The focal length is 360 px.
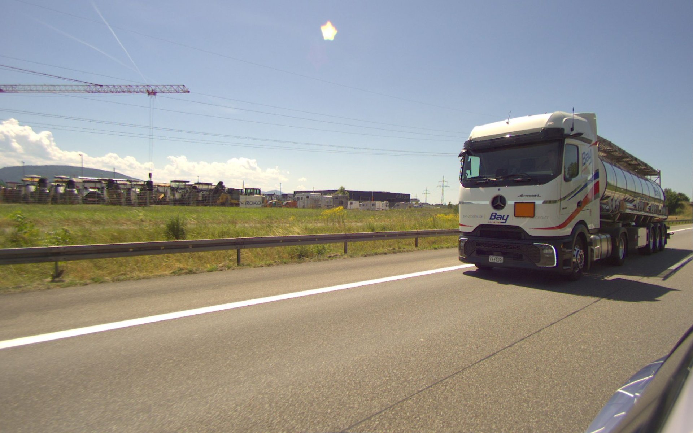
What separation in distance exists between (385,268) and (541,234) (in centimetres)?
365

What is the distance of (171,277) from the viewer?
7978 mm

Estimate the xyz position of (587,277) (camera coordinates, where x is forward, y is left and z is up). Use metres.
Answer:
(8.03, -5.49, -1.40)

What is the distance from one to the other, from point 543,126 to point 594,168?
6.12 feet

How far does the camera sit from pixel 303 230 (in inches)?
533

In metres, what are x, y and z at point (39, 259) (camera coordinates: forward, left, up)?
(7.21, 6.09, -0.92)

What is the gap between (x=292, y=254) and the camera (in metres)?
12.9

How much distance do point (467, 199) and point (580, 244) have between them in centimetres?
263

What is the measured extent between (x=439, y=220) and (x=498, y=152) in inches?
501

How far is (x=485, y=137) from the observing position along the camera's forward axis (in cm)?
893

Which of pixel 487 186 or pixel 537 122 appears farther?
pixel 487 186

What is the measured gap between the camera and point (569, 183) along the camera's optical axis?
758 cm

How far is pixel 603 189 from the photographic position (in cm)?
917

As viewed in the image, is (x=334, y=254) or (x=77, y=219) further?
(x=77, y=219)

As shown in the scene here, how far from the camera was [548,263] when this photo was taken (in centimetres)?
755

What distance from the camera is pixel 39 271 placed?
9.35m

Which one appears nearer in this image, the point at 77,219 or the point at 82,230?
the point at 82,230

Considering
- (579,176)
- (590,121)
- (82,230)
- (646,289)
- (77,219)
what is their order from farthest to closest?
(77,219)
(82,230)
(590,121)
(579,176)
(646,289)

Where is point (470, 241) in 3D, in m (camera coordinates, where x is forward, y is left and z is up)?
(9.23, -3.30, -0.71)

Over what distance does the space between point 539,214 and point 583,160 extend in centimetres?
173

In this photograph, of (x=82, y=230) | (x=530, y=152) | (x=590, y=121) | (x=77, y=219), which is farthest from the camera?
(x=77, y=219)

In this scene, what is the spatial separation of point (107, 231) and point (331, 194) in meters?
57.3

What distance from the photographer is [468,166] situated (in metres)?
9.36
